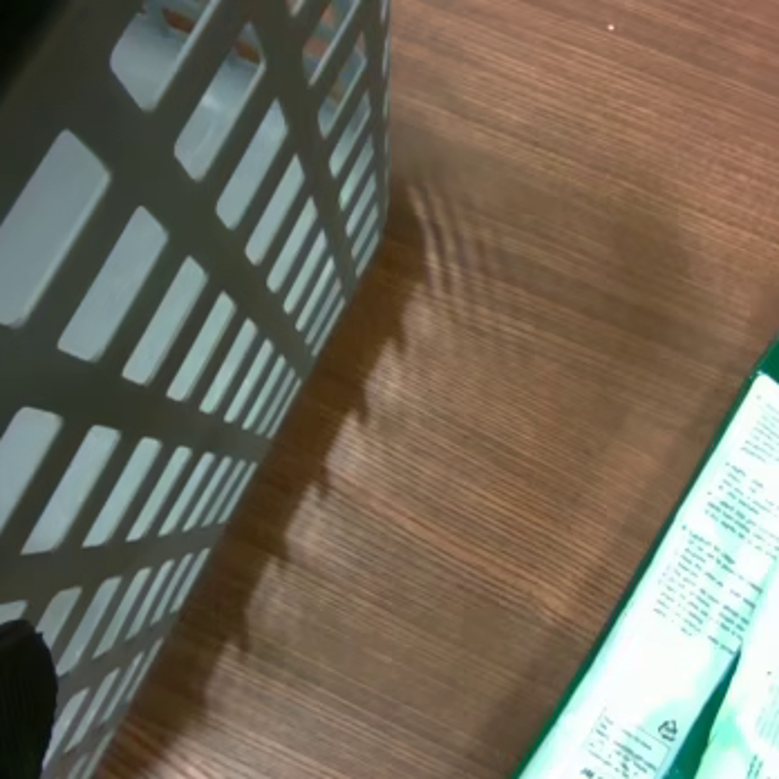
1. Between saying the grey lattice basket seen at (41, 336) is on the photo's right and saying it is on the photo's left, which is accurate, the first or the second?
The second
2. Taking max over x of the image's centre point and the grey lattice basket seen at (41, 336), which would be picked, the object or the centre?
The centre
